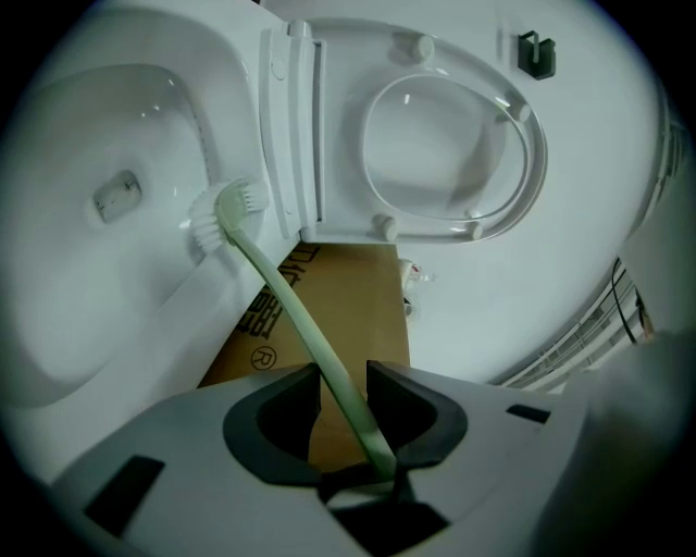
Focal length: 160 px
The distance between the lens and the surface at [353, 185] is twenty-seven centimetres.
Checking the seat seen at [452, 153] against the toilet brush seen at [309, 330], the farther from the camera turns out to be the seat.
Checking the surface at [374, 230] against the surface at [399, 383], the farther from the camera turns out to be the surface at [374, 230].
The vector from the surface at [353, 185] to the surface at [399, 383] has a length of thirty centimetres.
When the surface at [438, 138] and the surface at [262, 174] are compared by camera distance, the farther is the surface at [438, 138].
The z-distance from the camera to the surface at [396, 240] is thirty-four centimetres.
